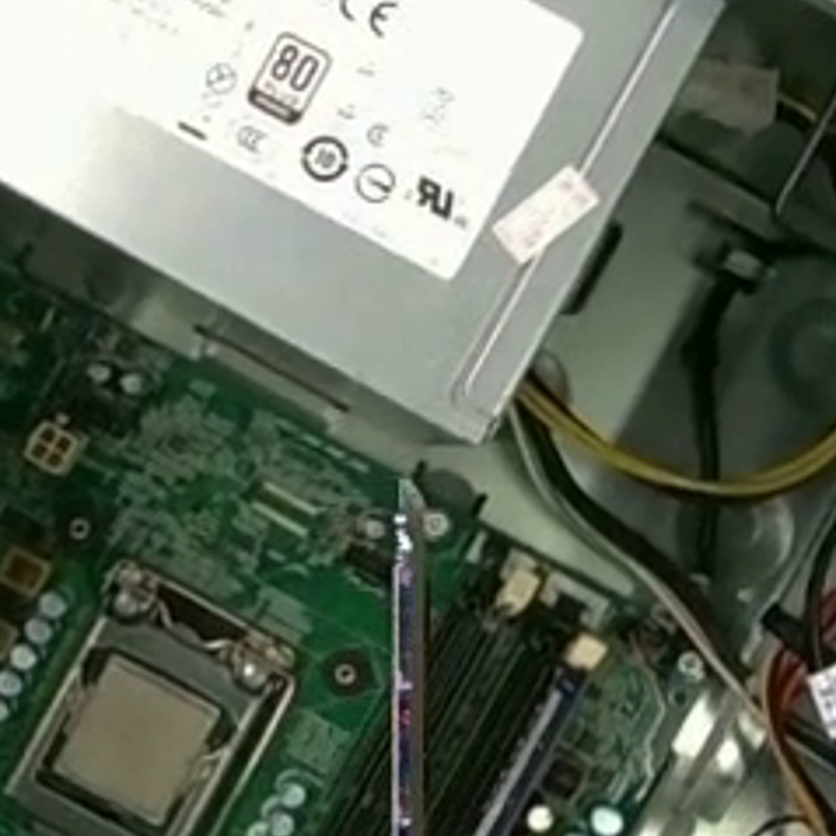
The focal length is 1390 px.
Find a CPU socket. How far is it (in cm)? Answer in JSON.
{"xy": [166, 708], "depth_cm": 33.7}
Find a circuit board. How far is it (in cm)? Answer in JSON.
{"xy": [26, 701], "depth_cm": 34.2}
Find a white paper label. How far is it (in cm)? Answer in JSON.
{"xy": [257, 19], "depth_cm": 20.5}
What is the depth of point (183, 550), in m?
0.344
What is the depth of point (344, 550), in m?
0.344
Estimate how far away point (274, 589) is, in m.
0.344
